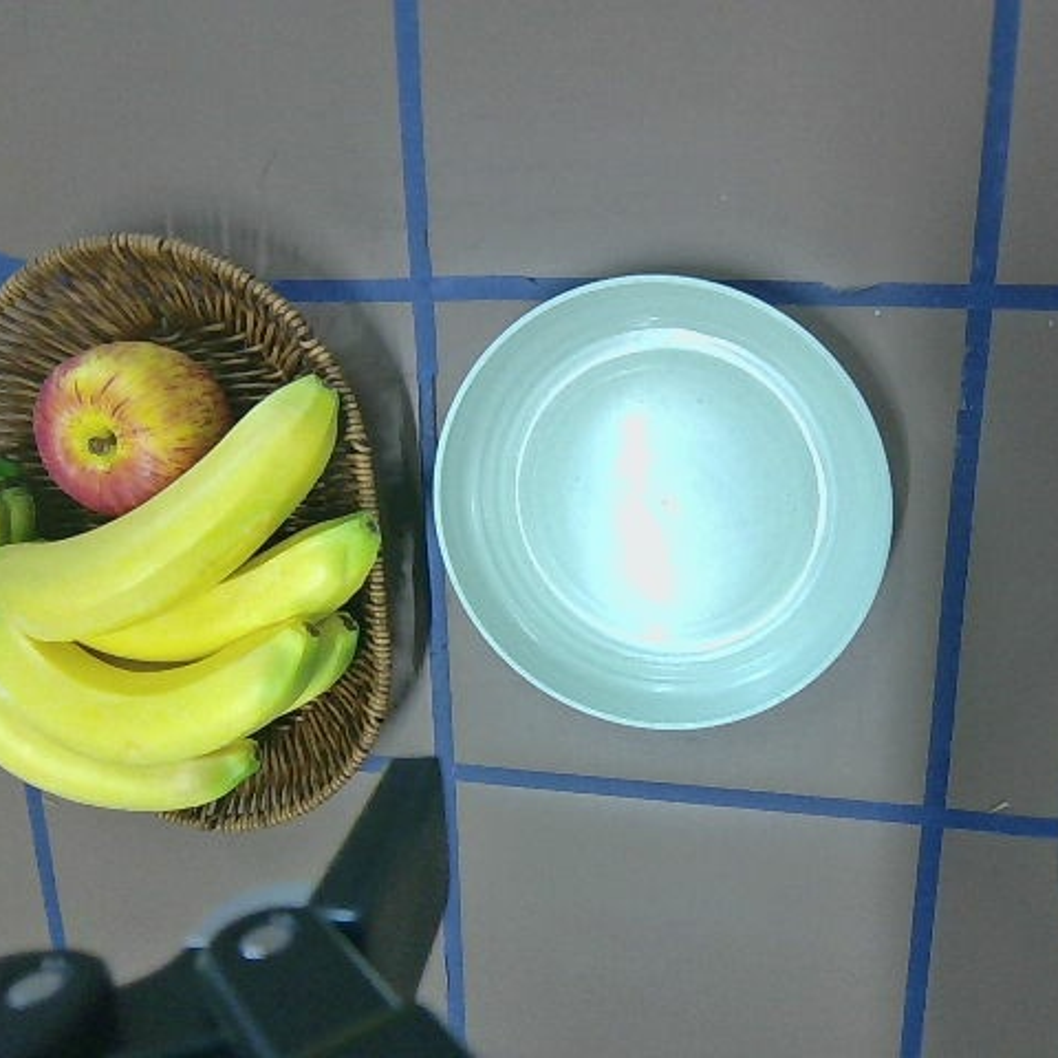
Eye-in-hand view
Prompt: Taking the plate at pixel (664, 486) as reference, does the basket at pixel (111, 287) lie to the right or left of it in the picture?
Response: left

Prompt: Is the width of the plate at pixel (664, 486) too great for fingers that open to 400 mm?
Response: no

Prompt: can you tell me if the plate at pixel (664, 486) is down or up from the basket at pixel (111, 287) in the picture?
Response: down

